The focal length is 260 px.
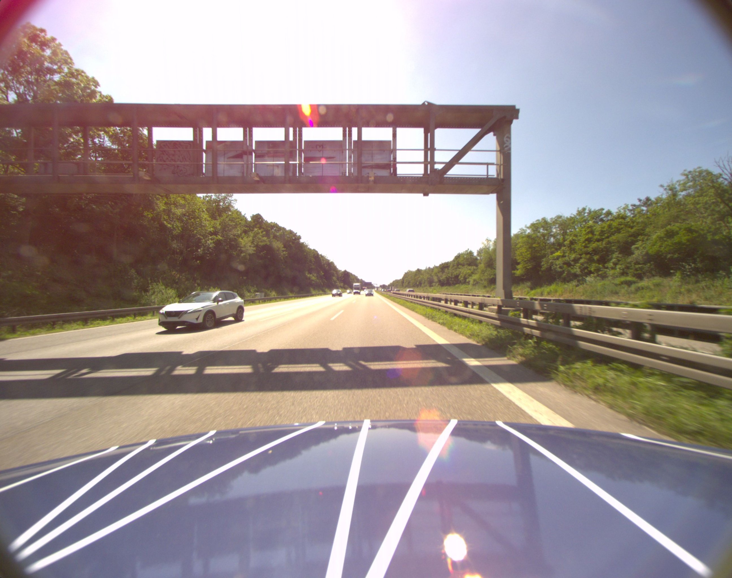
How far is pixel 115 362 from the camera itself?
6.37 meters

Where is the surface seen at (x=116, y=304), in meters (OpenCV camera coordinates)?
(-17.88, 0.87, 18.31)

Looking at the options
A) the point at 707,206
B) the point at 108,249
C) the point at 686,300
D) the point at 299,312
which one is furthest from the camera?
the point at 707,206

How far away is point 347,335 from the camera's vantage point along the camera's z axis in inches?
369

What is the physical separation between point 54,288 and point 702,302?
46.7 metres

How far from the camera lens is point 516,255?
50640mm

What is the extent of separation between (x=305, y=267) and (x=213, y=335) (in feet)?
227

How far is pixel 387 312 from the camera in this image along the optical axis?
16.9 meters

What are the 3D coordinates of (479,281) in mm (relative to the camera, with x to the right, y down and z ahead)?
(30651, -2823, 70625)

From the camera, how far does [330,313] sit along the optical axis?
17.6m

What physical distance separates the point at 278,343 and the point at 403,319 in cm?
702

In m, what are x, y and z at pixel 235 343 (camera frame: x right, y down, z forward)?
(-4.23, 1.67, 8.27)

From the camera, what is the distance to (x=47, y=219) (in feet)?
66.8

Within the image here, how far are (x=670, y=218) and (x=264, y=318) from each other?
44.6 meters

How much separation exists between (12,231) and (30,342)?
1534 centimetres

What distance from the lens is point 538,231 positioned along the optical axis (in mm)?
44313

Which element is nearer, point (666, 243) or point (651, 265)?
point (666, 243)

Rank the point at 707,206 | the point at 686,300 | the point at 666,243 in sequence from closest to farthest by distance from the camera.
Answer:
the point at 686,300, the point at 666,243, the point at 707,206

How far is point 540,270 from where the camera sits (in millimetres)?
48563

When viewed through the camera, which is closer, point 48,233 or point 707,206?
point 48,233

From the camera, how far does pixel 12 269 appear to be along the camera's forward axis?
51.5 ft

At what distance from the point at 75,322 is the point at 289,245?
55071 mm

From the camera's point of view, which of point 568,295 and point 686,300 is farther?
point 568,295
